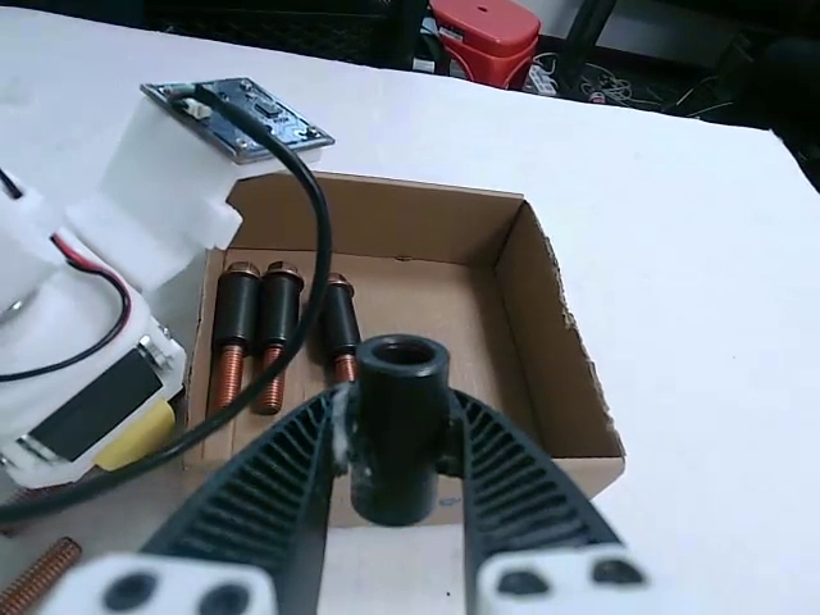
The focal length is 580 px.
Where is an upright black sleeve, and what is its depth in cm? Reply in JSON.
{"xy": [400, 423], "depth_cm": 11.9}
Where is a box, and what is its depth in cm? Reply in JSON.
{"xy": [551, 333], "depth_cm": 27.8}
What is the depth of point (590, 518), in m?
0.089
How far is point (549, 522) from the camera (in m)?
0.088
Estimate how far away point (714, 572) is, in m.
0.253
